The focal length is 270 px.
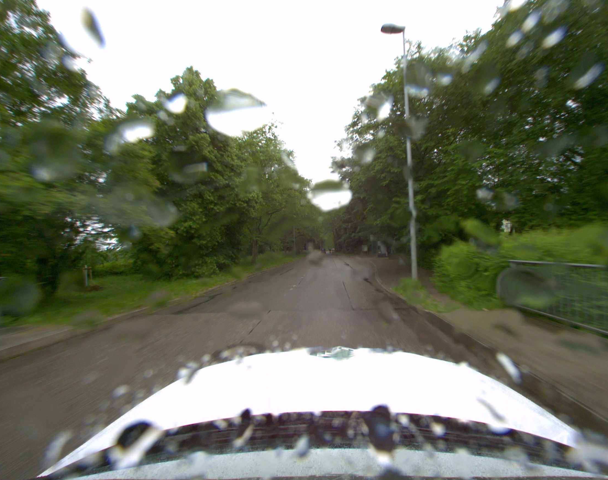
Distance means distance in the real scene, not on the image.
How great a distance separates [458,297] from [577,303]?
2609 millimetres

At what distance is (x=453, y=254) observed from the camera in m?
7.42

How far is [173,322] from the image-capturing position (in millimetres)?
6513

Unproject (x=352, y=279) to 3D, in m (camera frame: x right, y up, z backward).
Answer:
(2.53, -2.02, -13.49)

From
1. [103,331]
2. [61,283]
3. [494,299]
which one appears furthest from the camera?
[61,283]

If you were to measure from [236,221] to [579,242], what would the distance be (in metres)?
16.8

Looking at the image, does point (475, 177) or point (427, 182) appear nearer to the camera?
point (475, 177)

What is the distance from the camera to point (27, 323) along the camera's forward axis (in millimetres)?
6549

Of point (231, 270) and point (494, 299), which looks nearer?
point (494, 299)

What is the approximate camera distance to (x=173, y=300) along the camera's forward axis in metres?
9.28

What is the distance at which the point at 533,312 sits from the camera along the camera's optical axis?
14.1ft

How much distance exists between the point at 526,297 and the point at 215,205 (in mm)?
16066

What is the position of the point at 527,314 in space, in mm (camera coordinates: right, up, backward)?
(4364, -1432, -4782)

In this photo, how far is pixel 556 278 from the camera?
433 cm

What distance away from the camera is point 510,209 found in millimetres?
8918

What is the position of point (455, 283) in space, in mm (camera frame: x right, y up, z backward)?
(3990, -1146, -6664)

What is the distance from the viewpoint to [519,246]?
17.0 feet

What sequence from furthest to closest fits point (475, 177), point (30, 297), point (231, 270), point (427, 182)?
point (231, 270), point (427, 182), point (475, 177), point (30, 297)

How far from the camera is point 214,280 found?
1400cm

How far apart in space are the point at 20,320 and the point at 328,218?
67684mm

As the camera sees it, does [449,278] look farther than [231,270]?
No

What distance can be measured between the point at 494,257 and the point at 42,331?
31.9 ft

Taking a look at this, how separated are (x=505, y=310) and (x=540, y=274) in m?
1.27
